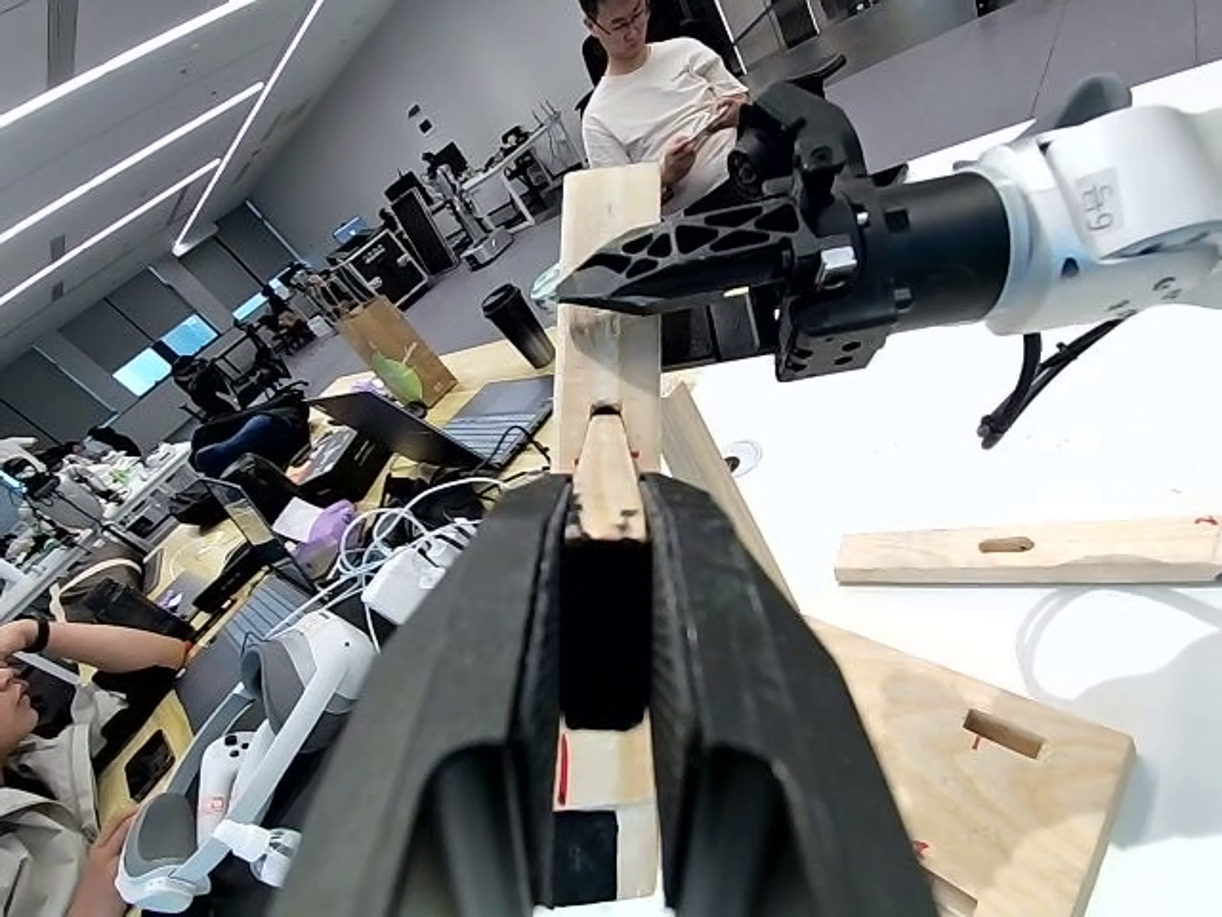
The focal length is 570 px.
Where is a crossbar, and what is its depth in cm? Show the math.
Pixel: (608, 480)
Opposite edges: (574, 483), (638, 473)
Apparent size = √((638 − 574)² + (483 − 473)²) = 65 px
Actual size ≈ 1.1 cm
Depth = focal length × actual size ÷ apparent size = 570 × 1.1 ÷ 65 = 9.6 cm
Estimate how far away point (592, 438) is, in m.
0.114
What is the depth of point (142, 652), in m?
1.036
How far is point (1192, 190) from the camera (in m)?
0.171
